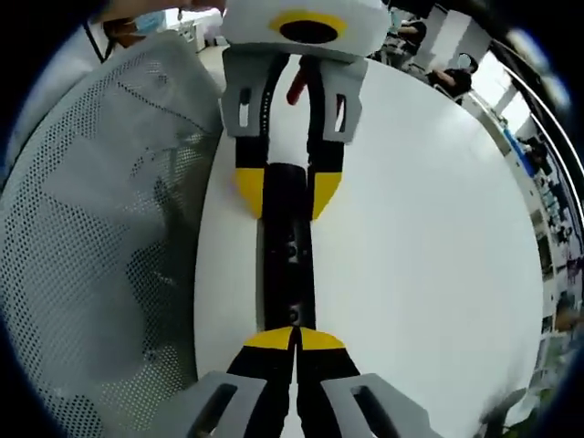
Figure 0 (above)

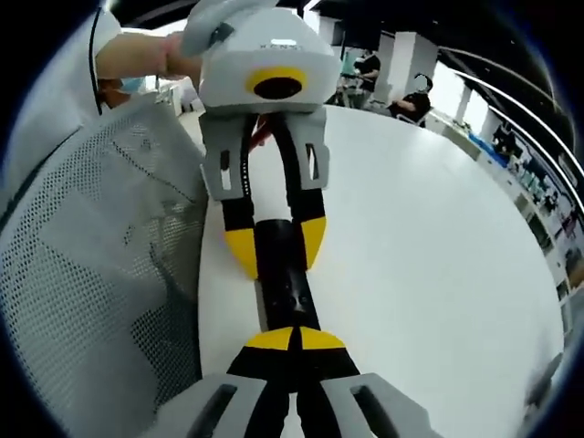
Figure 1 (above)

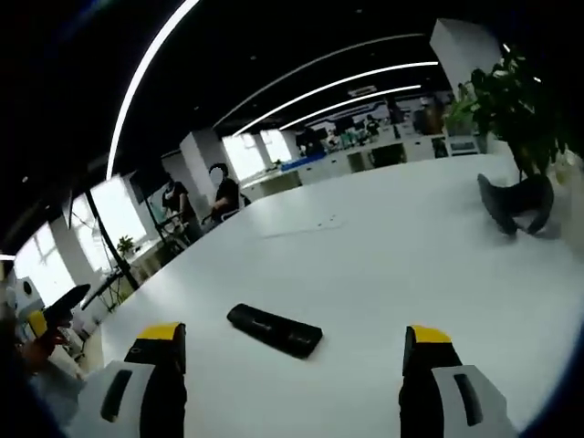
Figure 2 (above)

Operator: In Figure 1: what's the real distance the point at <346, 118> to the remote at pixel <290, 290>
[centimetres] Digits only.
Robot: 59.8
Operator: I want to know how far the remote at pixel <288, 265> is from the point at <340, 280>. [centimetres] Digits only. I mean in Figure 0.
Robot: 4.8
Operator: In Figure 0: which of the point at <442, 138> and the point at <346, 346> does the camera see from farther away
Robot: point at <442, 138>
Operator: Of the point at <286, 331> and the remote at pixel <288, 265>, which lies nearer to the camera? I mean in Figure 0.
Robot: point at <286, 331>
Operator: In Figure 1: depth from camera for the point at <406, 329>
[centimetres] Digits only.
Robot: 13.6
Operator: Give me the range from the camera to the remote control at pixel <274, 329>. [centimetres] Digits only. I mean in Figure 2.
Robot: 20.8
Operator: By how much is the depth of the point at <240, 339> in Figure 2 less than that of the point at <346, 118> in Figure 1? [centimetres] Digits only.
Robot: 30.5
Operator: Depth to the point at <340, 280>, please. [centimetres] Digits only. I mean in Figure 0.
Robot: 15.3
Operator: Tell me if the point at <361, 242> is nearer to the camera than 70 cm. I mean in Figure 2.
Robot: yes
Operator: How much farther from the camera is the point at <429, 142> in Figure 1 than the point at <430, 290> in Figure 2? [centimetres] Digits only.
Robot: 36.6
